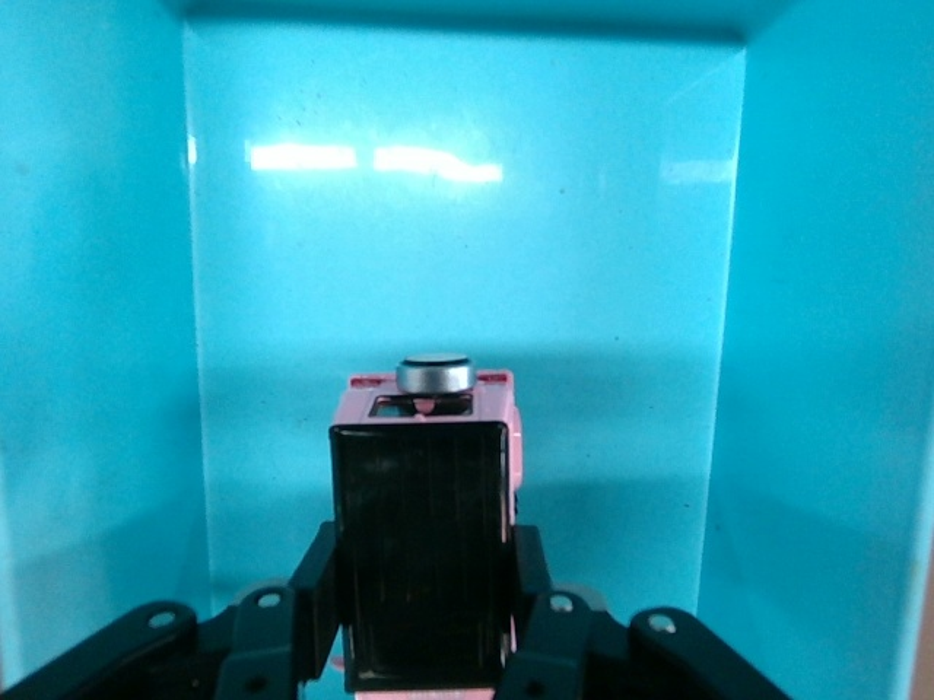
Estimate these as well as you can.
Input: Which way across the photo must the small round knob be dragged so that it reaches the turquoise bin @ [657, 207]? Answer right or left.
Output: right
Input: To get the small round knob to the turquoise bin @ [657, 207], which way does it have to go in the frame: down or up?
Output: up
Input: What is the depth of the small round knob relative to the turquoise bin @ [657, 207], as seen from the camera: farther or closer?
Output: closer
